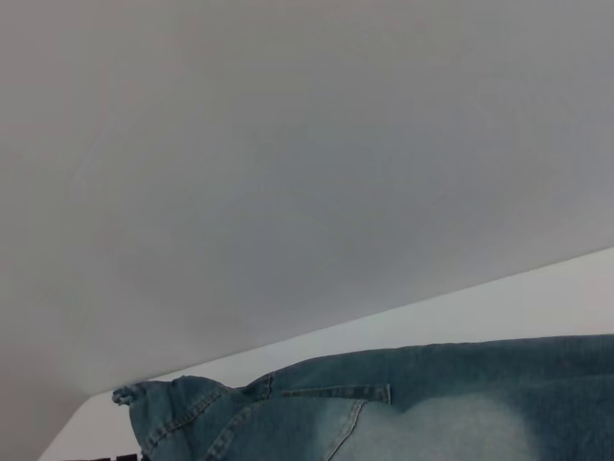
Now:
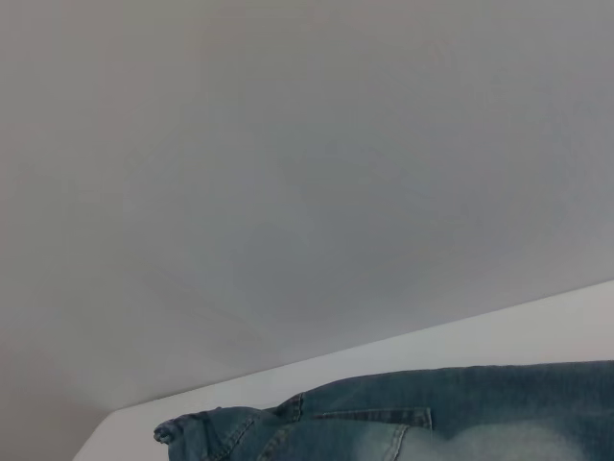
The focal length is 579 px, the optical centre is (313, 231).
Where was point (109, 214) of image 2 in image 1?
[83, 198]
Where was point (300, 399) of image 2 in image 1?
[270, 377]
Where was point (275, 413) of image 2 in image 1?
[245, 392]
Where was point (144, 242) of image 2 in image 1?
[117, 226]
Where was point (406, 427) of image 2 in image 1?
[363, 402]
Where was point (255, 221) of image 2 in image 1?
[226, 206]
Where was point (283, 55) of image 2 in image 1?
[249, 43]
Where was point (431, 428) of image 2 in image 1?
[389, 403]
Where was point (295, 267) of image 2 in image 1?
[266, 251]
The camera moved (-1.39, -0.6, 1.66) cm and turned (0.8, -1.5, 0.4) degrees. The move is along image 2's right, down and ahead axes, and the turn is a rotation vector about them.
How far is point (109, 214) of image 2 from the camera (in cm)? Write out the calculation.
Match in image 1: (83, 198)
Lens distortion: small
Corrected for the turn = (83, 198) rotated by (-0.8, 1.5, -0.4) degrees = (100, 208)
Shift in x = 100 - 109 = -9 px, too small to triangulate
Depth by eye ≈ 50.9 cm
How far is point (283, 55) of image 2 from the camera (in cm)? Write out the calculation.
Match in image 1: (249, 43)
Lens distortion: small
Corrected for the turn = (249, 43) rotated by (-0.8, 1.5, -0.4) degrees = (263, 53)
Shift in x = 263 - 283 = -20 px
Pixels from centre = 263 - 313 = -50 px
Depth = (focal length * move right - pixels from centre * move ahead) / shift = (579 * (-1.39) - (-50) * 1.66) / (-20) = (-804.81 - (-83)) / (-20) = -721.81 / (-20) = 36.1 cm
